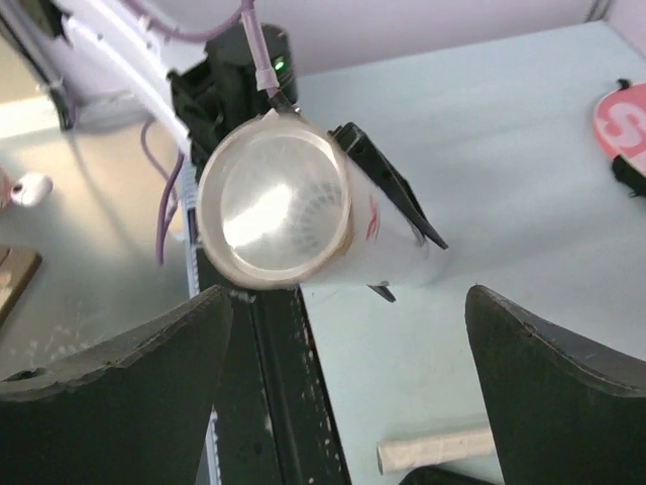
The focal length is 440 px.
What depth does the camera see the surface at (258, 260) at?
roughly 17.3 cm
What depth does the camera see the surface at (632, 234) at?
roughly 56.1 cm
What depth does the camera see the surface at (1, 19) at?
roughly 61.8 cm
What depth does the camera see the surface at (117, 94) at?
roughly 76.8 cm
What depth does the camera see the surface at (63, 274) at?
roughly 58.2 cm
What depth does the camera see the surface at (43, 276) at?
roughly 58.3 cm
